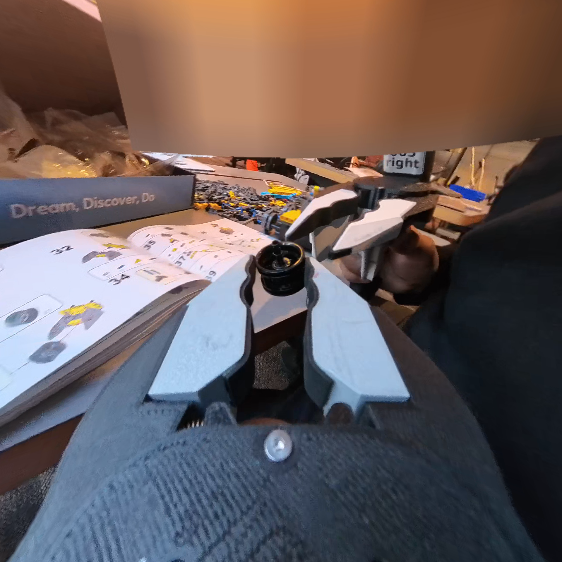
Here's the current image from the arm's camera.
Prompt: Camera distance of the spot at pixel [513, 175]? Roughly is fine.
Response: 20 cm

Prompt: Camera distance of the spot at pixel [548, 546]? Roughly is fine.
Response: 9 cm

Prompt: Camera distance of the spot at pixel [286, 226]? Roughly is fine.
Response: 36 cm

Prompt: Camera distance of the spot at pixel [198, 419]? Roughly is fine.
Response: 7 cm

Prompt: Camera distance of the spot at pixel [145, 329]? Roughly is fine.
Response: 16 cm

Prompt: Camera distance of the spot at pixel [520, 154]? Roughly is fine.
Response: 415 cm

